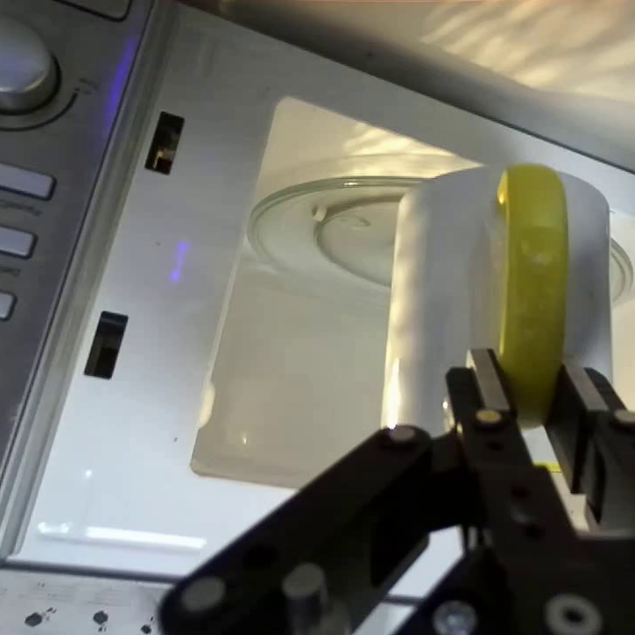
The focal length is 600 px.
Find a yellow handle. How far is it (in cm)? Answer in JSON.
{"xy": [531, 190], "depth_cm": 16.2}
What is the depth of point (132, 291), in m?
0.240
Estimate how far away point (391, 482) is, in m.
0.106
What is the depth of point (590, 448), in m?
0.133
